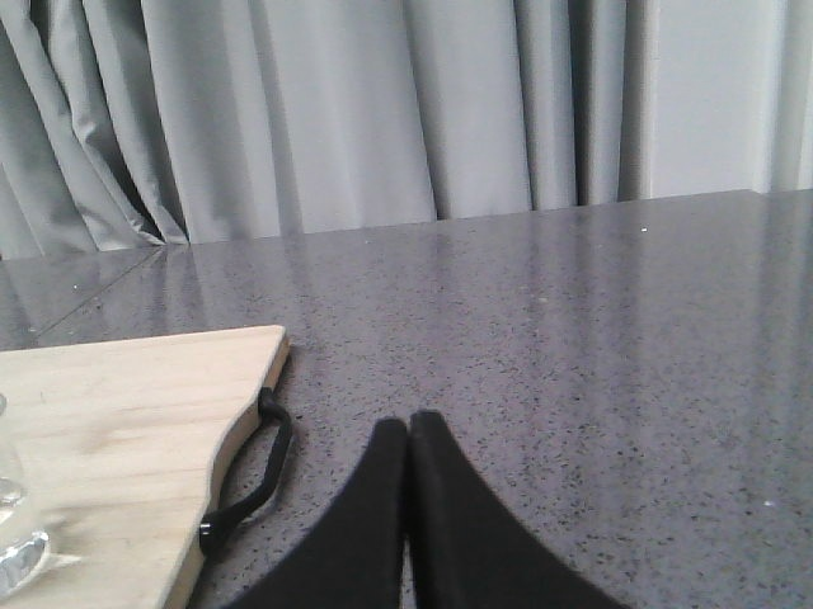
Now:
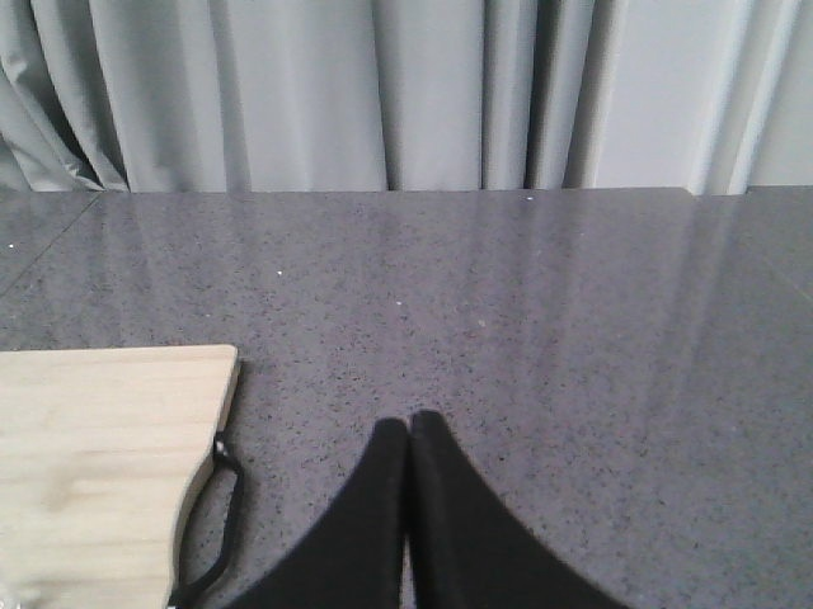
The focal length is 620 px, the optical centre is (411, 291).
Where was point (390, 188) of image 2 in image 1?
[440, 218]
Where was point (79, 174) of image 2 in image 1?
[142, 229]
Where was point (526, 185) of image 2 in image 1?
[579, 203]
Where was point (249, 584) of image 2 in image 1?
[296, 516]
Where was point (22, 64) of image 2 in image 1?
[90, 124]
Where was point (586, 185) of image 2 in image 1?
[643, 196]
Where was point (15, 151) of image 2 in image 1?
[85, 215]
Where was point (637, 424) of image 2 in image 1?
[733, 362]
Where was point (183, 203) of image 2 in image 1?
[239, 246]
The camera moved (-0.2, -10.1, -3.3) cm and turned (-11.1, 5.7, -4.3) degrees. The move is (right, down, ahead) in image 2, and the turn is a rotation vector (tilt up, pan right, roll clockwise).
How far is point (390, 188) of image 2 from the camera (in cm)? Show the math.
Match in image 1: (440, 218)
Lens distortion: small
Without the rotation = (440, 218) rotated by (11.1, -5.7, 4.3) degrees = (388, 92)
Parallax in y = 92 − 188 = -96 px
Pixels from centre = 92 − 291 = -199 px
Depth = (focal length × move down − pixels from centre × move ahead) ÷ parallax = (620 × (-10.1) − (-199) × (-3.3)) ÷ (-96) = (-6262 − 656.7) ÷ (-96) = -6918.7 ÷ (-96) = 72.1 cm
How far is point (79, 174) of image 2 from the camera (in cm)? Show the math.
Match in image 1: (142, 229)
Lens distortion: small
Without the rotation = (142, 229) rotated by (11.1, -5.7, 4.3) degrees = (62, 72)
Parallax in y = 72 − 174 = -102 px
Pixels from centre = 72 − 291 = -219 px
Depth = (focal length × move down − pixels from centre × move ahead) ÷ parallax = (620 × (-10.1) − (-219) × (-3.3)) ÷ (-102) = (-6262 − 722.7) ÷ (-102) = -6984.7 ÷ (-102) = 68.5 cm
